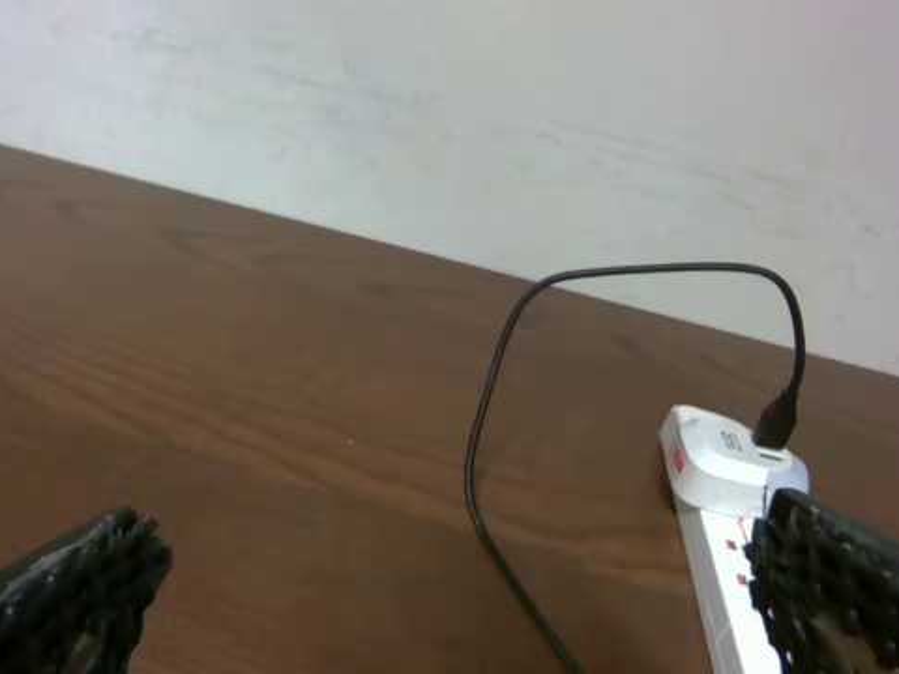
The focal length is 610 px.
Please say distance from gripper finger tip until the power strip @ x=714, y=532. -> 28.2 cm
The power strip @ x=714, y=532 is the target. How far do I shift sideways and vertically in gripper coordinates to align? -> right 14.6 cm; down 16.1 cm
